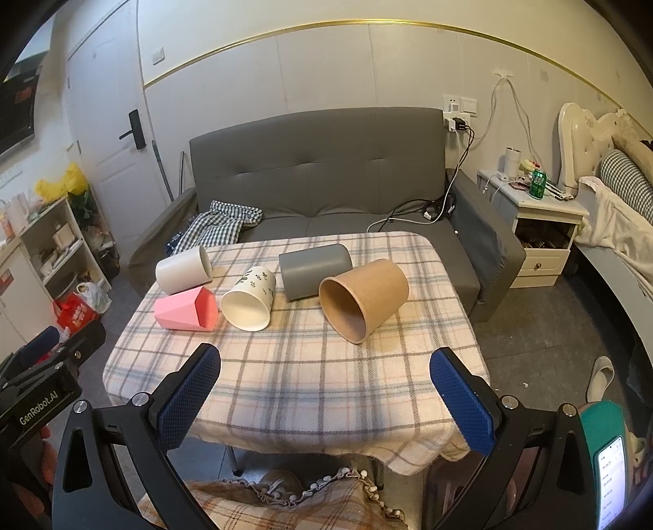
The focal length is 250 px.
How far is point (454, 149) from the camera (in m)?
0.95
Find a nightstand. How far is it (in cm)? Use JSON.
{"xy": [539, 228], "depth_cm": 97.5}
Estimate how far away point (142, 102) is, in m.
0.88
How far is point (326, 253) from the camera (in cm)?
36.6
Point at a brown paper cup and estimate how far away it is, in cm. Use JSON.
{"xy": [363, 300], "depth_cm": 27.2}
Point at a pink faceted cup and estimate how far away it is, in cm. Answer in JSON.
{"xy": [187, 309], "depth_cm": 31.8}
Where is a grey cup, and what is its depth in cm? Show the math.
Location: (314, 270)
Endpoints: (281, 277), (352, 265)
Size in pixels = √((352 - 281)² + (277 - 265)²) = 72 px
True size ≈ 10.2 cm
Depth = focal length × true size / size in pixels = 250 × 10.2 / 72 = 35.4 cm
